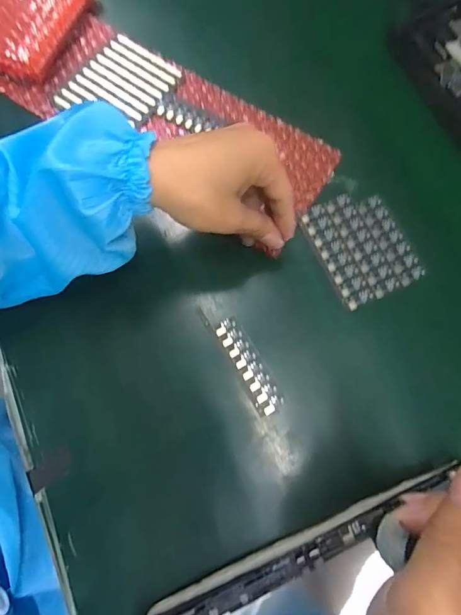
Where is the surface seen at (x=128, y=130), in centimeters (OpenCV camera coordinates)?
(-6.3, -11.0, 24.7)

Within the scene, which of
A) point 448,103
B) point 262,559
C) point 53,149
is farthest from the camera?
point 448,103

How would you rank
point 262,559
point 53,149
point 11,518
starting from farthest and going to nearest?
point 11,518 → point 262,559 → point 53,149

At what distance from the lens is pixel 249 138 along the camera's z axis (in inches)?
9.68

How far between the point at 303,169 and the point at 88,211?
204 mm

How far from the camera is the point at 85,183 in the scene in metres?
0.223

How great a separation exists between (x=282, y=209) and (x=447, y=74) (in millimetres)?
227

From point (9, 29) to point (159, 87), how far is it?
0.147m

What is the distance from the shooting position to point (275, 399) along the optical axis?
0.997 feet

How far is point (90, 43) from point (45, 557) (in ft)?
1.520

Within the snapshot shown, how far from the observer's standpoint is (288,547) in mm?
263

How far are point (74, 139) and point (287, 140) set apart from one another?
0.655ft

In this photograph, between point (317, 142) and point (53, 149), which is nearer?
point (53, 149)

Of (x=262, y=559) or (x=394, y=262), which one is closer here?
(x=262, y=559)

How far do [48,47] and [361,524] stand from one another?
473mm

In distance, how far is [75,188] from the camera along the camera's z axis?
22.0 cm

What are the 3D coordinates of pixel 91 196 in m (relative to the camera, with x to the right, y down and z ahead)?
(-0.080, -0.063, 0.227)

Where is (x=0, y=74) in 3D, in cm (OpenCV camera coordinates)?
(-22.0, -22.2, 38.0)

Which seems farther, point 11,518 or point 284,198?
point 11,518

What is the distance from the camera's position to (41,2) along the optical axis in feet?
1.237

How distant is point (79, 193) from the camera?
0.729 feet

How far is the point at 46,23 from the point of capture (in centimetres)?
37.2

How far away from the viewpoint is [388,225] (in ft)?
1.122
